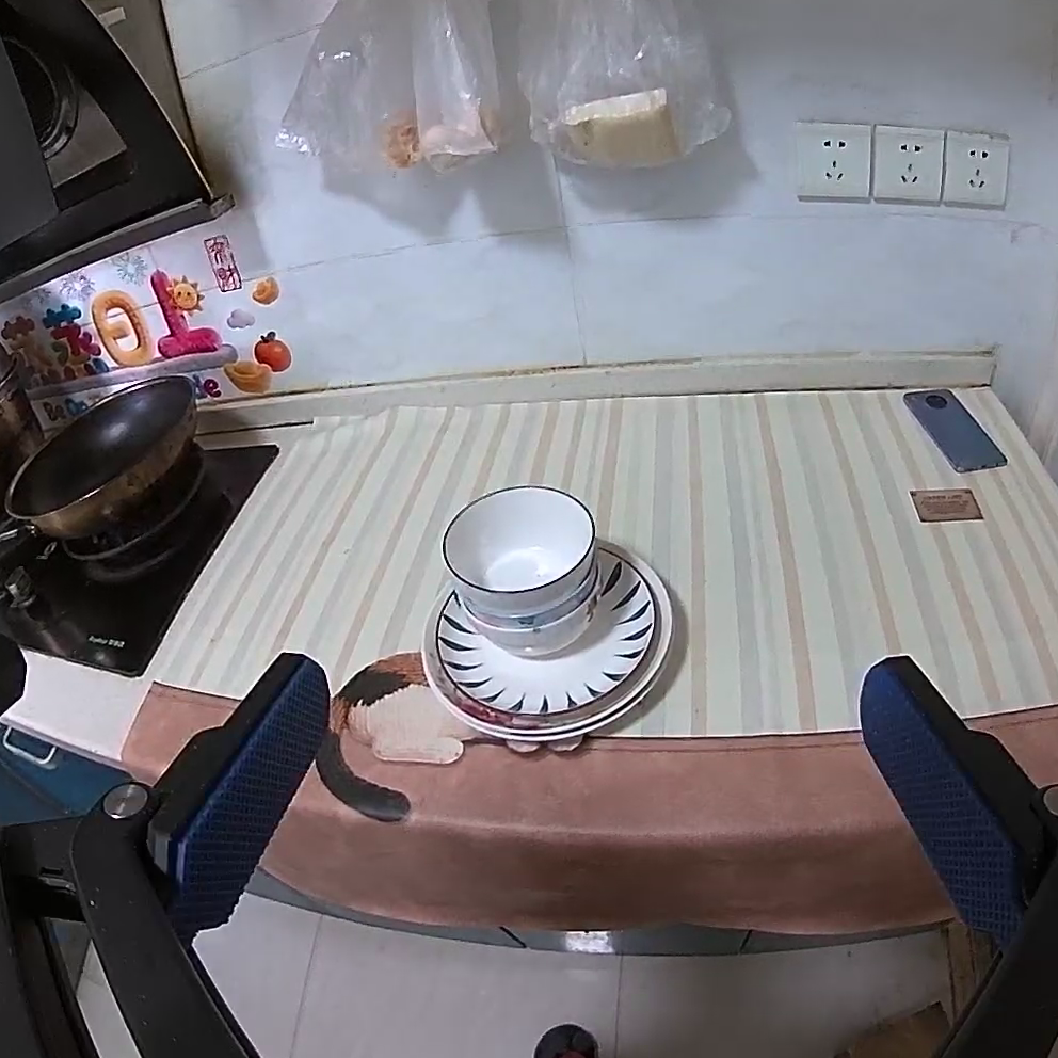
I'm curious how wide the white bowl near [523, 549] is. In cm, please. 11.3cm
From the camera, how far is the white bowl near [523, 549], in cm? 53.2cm
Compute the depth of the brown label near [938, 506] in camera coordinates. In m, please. 0.625m
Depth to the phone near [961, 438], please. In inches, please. 27.6in
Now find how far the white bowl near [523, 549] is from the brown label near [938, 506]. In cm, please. 42.9cm
